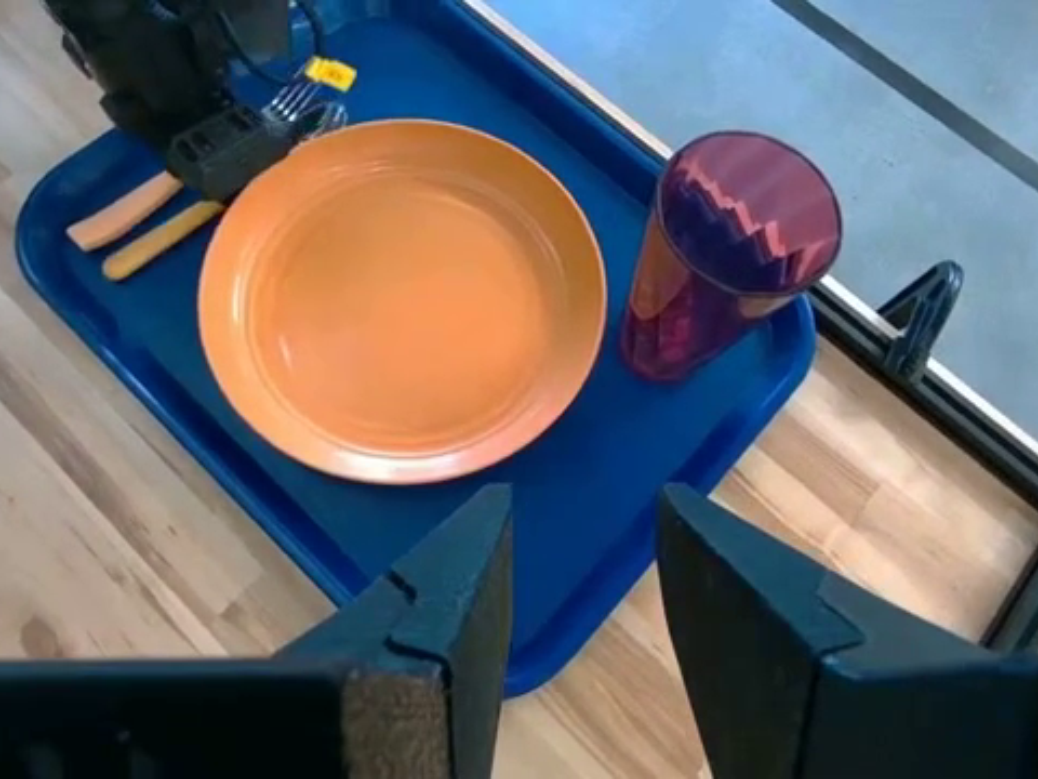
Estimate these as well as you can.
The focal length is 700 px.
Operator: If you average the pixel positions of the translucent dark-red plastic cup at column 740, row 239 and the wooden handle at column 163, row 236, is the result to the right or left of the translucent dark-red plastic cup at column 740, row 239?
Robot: left
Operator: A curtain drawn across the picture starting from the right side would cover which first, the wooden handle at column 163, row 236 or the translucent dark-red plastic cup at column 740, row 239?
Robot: the translucent dark-red plastic cup
